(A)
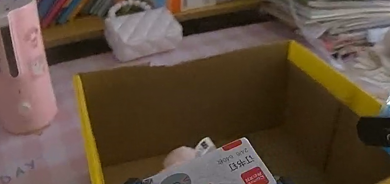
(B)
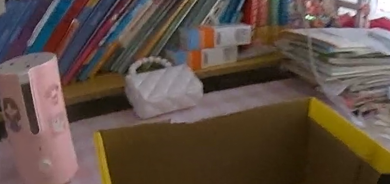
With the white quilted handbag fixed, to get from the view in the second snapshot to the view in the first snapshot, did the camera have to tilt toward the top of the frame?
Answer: no
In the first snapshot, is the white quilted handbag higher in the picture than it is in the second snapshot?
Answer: yes
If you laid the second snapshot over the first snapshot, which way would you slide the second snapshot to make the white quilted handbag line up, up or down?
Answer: up
